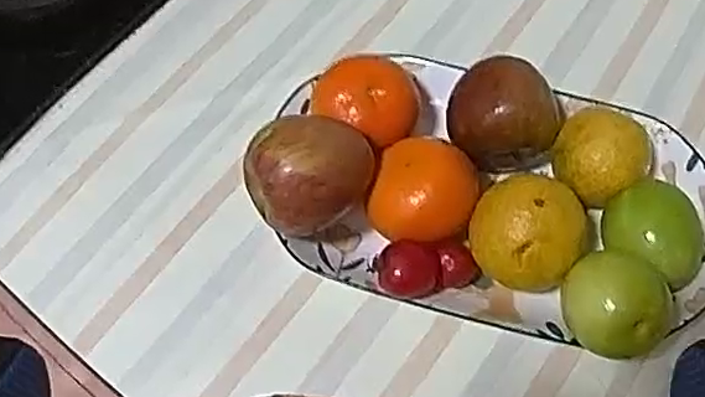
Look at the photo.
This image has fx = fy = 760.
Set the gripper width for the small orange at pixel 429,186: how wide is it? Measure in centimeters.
5.2 cm
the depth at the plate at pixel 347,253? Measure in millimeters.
420 mm
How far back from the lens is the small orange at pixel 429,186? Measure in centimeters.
38.8 cm
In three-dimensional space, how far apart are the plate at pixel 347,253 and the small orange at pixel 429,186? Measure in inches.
2.6 in
